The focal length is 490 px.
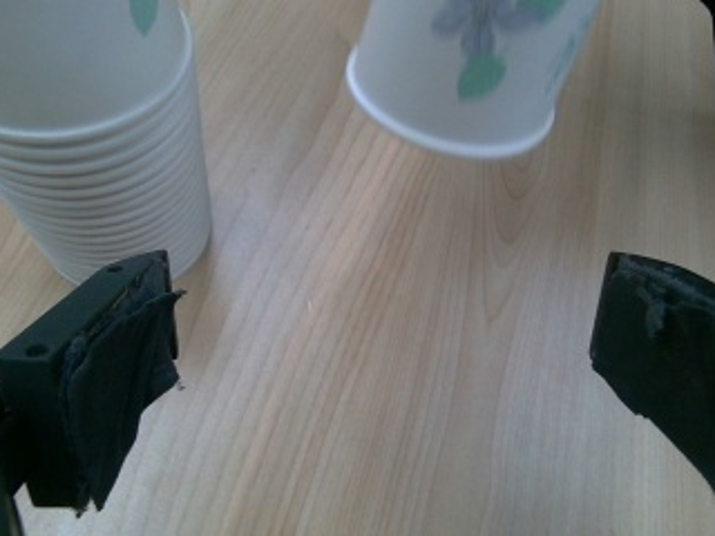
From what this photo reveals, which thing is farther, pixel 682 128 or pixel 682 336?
pixel 682 128

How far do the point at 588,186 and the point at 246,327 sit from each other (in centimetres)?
20.5

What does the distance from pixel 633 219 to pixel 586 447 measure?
13.4cm

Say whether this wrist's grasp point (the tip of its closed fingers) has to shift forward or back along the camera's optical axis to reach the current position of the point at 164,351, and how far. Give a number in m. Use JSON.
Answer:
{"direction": "back", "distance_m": 0.034}

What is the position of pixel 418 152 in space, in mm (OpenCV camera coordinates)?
(33, -63, 266)

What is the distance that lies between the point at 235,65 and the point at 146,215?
14.6 centimetres

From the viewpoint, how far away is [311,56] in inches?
11.20

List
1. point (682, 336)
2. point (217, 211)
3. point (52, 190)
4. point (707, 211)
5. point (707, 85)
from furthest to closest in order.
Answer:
point (707, 85), point (707, 211), point (217, 211), point (52, 190), point (682, 336)

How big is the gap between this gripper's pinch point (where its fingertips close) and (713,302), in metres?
0.06

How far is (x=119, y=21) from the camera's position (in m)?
0.11

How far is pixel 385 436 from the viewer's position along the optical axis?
193 mm

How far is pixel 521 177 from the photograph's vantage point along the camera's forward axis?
272mm

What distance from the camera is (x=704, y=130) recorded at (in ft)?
1.06

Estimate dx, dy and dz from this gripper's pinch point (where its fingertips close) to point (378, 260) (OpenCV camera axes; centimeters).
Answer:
(0.5, -1.1, 11.6)

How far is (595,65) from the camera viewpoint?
33.4cm

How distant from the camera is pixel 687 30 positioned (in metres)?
0.38

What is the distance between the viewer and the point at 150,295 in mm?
76

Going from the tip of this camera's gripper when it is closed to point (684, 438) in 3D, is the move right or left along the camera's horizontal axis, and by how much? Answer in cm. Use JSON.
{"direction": "right", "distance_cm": 4.7}

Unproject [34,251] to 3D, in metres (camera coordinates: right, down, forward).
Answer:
(-0.137, -0.007, 0.198)

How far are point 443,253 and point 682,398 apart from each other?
0.16 metres

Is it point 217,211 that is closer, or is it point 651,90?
point 217,211

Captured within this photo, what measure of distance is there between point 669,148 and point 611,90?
5.3cm

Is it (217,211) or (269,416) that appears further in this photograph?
(217,211)

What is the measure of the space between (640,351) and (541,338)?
14.7cm

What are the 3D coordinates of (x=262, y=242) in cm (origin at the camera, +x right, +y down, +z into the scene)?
(-4.4, -1.2, 22.2)

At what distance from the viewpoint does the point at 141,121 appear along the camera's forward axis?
0.421 ft

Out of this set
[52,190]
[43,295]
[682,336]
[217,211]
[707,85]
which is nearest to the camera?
[682,336]
